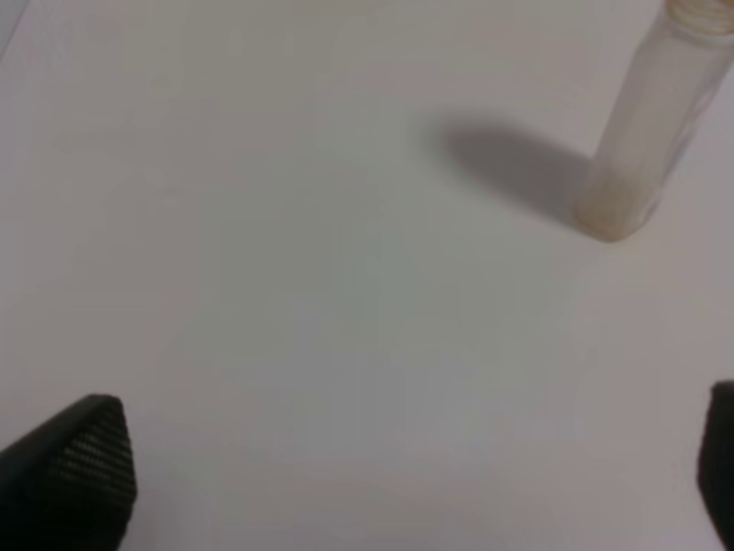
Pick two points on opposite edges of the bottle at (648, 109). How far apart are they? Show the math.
True span ≈ 4.1 cm
Edges: (619, 94), (693, 134)
Span in pixels = sqrt((693 - 619)^2 + (134 - 94)^2) = 84 px
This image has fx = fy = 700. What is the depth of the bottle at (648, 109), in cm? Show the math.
Distance = focal length * true span / span in pixels = 700 * 4.1 / 84 = 34.2 cm
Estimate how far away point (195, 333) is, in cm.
34.7
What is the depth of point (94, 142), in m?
0.440
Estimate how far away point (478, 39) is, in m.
0.521
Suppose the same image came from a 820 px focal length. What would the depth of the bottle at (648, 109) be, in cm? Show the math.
Distance = focal length * true span / span in pixels = 820 * 4.1 / 84 = 40.0 cm
